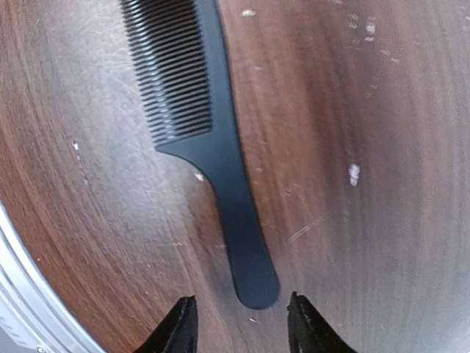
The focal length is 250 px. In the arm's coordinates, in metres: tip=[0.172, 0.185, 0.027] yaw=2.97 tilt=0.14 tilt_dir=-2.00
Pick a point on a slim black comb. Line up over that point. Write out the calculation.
Slim black comb: at (175, 37)
Where the gripper would land: (240, 277)
Error right in the picture ≈ -0.022 m
Error up in the picture ≈ 0.105 m
Picture right, in the arm's axes = (cos(yaw), sin(yaw)) = (cos(2.97), sin(2.97)) = (-0.985, 0.171)
Picture up, in the arm's axes = (-sin(yaw), cos(yaw)) = (-0.171, -0.985)
Move = error right × picture right + error up × picture up = -0.022 × (-0.985, 0.171) + 0.105 × (-0.171, -0.985) = (0.004, -0.107) m
Goal = tip + move = (0.172, 0.185) + (0.004, -0.107) = (0.176, 0.078) m
Distance to move = √(0.004² + (-0.107)²) = 0.107 m
Lined up before moving (within 0.02 m)? 0.107 ≥ 0.02, so no
